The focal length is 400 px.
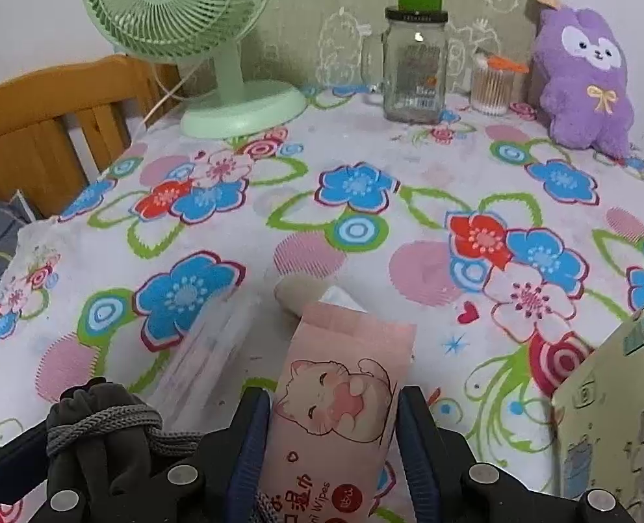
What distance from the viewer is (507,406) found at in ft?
0.631

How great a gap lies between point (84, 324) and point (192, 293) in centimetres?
9.0

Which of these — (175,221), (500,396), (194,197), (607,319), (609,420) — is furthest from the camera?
(194,197)

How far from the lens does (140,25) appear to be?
33.0 cm

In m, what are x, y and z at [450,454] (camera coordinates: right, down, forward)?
(0.029, 0.044, 0.080)

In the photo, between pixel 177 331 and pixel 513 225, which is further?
pixel 513 225

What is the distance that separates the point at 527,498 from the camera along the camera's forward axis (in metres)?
0.061

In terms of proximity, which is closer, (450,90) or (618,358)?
(618,358)

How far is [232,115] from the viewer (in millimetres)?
460

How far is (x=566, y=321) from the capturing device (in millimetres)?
229

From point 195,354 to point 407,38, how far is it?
1.235 ft

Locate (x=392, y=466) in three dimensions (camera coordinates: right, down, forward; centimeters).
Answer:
(3.5, 10.0, 17.6)

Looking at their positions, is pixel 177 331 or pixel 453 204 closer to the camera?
pixel 177 331

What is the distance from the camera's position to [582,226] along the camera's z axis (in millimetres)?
300

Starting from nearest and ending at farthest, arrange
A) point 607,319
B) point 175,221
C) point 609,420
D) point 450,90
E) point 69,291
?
point 609,420
point 607,319
point 69,291
point 175,221
point 450,90

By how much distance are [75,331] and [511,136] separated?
1.596 feet

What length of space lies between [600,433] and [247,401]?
139 millimetres

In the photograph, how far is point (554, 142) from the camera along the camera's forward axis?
1.370ft

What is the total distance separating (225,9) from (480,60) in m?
0.318

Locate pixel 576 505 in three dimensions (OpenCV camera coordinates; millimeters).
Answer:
(55, 51, 61)

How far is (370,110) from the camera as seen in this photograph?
491mm

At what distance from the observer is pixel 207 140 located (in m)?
0.460

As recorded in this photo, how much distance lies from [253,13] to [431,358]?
362 mm
